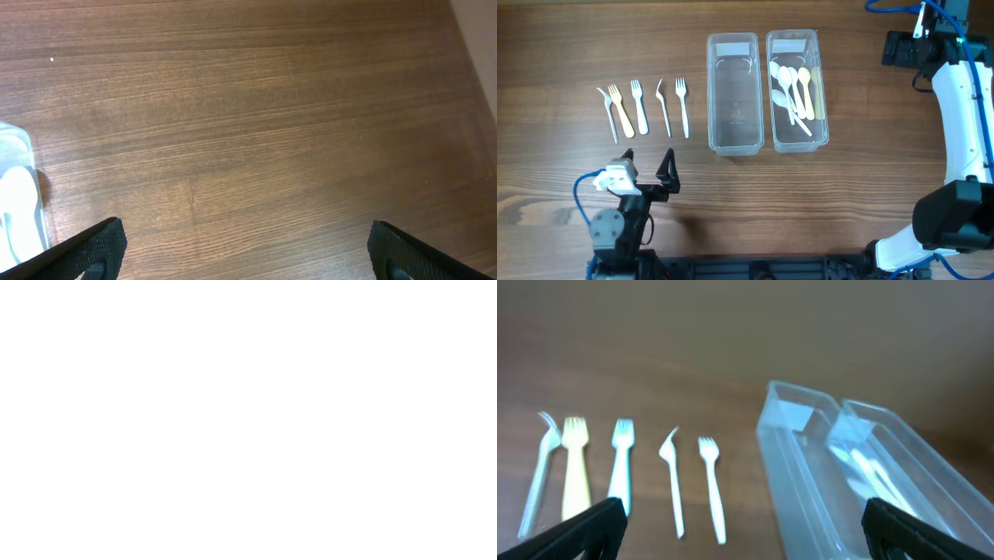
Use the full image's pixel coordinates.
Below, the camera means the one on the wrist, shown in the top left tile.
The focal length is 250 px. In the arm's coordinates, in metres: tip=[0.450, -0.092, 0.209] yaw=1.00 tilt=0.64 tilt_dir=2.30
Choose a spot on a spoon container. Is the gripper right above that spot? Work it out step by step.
Spoon container: pixel (15, 203)
Spot straight below the gripper: (211, 200)
Error right in the picture ~ -0.207 m
Error up in the picture ~ -0.002 m
Picture right, in the arm's axes = (cos(yaw), sin(yaw)) = (cos(1.00), sin(1.00)) = (0.540, 0.841)
Picture up, in the arm's axes = (-sin(yaw), cos(yaw)) = (-0.841, 0.540)
Move = error right * picture right + error up * picture up = -0.207 * (0.540, 0.841) + (-0.002) * (-0.841, 0.540) = (-0.110, -0.175) m
Goal = tip + move = (0.450, -0.092) + (-0.110, -0.175) = (0.340, -0.267) m
Length of the move = sqrt((-0.110)**2 + (-0.175)**2) = 0.207 m
Lined up (within 0.02 m)? 0.207 >= 0.02, so no
